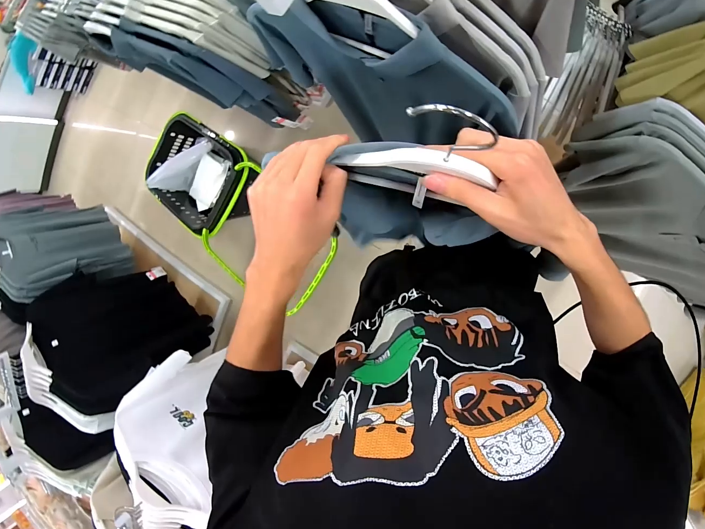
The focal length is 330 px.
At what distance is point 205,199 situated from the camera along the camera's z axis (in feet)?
4.229

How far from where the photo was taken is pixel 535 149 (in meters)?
0.226

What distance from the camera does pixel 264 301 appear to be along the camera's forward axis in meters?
0.325

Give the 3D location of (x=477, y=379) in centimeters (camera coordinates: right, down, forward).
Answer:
(10.9, 9.9, 26.2)

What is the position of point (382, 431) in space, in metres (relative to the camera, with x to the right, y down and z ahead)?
(0.023, 0.127, 0.232)

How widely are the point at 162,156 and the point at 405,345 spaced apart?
1367mm

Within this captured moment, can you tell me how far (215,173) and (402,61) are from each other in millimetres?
1111

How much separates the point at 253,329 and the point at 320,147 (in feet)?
0.640

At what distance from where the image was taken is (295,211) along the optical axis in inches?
10.93

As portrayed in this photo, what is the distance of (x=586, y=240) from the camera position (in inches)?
9.34

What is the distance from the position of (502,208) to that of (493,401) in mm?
154

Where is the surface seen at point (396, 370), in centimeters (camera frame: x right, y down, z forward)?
(4.3, 10.4, 31.4)

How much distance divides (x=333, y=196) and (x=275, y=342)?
18.2cm

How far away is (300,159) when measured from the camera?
28.5 cm

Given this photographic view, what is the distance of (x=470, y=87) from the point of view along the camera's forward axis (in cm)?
33.4

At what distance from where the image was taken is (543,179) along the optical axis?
220mm

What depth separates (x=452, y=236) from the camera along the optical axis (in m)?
0.358
